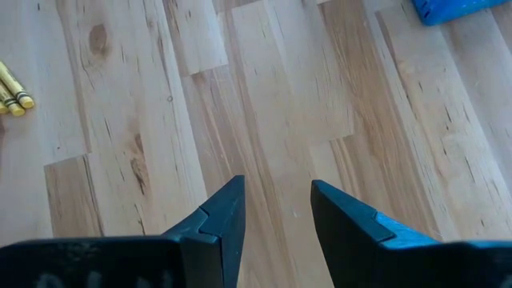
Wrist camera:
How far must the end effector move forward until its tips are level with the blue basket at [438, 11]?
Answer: Looks like 12.1 cm.
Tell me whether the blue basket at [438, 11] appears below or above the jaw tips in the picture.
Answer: In the picture, the blue basket at [438, 11] is above the jaw tips.
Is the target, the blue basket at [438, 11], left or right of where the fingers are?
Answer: Looks like right.
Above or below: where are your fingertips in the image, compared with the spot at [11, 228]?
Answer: The fingertips appear above the spot at [11, 228] in the image.
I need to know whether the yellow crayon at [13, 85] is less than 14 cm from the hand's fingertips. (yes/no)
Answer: no
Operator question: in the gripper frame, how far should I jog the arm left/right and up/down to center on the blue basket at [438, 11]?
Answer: Move 12.2 cm right and 8.1 cm up.
